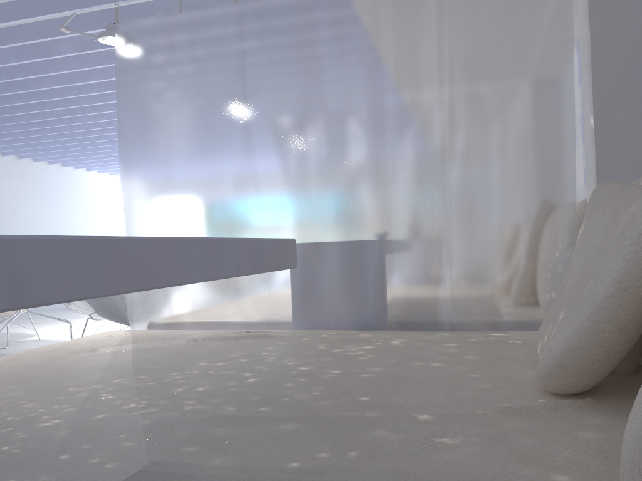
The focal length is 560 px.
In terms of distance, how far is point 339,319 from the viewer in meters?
2.33

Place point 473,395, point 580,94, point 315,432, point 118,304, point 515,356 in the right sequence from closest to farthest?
point 315,432 → point 473,395 → point 515,356 → point 580,94 → point 118,304

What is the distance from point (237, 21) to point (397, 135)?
2.91ft

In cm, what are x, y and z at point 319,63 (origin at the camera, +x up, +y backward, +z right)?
(75, -236, -1)

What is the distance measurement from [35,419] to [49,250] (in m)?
0.71

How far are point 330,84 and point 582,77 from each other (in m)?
1.00

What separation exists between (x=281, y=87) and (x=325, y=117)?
0.75 ft

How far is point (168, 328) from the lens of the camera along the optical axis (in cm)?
251

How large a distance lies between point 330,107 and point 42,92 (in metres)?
4.94

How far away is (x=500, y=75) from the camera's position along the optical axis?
2.16 metres

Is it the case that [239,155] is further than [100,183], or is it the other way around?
[100,183]

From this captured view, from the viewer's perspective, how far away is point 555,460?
79 centimetres

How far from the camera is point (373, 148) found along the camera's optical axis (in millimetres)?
2292

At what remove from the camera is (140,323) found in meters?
2.51

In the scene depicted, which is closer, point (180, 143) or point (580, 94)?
point (180, 143)

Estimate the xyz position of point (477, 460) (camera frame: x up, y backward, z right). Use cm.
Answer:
(-32, -80, 22)

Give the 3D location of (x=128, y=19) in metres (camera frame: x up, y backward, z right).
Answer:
(1.04, -2.62, -0.91)

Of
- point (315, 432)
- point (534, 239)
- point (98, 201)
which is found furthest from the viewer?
point (98, 201)

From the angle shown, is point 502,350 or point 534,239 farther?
point 534,239

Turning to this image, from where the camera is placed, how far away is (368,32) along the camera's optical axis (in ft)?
7.52

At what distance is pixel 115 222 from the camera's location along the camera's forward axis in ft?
39.7

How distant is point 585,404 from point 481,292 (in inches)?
44.6

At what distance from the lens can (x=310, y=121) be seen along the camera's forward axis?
2.36 m
